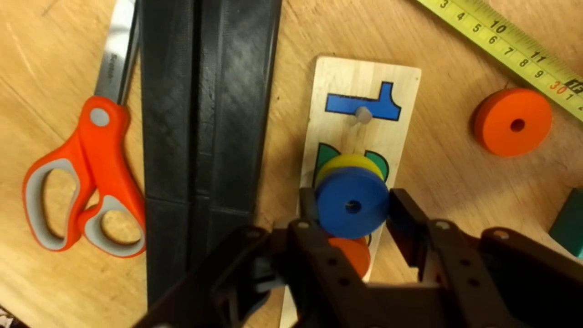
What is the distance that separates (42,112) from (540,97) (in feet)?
0.894

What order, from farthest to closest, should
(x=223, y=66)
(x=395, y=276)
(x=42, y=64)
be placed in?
(x=395, y=276)
(x=42, y=64)
(x=223, y=66)

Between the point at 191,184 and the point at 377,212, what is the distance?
10.6 cm

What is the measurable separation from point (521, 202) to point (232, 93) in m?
0.182

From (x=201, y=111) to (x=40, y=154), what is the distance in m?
0.109

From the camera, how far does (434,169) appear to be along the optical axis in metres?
0.197

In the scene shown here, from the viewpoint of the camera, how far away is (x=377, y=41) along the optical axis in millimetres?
172

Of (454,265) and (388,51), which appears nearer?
(454,265)

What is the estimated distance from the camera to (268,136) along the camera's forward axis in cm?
19.4

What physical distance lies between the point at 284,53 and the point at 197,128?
0.063 meters

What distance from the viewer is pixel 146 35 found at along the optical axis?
157mm

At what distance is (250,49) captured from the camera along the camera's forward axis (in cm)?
15.7

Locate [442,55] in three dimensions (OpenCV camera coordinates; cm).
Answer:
(7.7, -5.7, 17.3)

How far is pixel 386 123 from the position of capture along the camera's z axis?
0.177 meters

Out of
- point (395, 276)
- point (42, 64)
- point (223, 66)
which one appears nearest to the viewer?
point (223, 66)

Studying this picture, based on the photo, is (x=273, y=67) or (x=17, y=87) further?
(x=17, y=87)

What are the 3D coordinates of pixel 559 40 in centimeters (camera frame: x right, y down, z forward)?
(13.4, -6.3, 16.8)

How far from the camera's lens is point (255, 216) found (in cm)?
20.9

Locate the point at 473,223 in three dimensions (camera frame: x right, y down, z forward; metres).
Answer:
(0.113, 0.036, 0.209)

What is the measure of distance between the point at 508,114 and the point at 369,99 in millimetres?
72

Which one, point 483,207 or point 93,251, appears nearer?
point 483,207

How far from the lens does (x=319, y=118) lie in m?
0.181

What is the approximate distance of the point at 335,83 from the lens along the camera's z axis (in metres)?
0.171
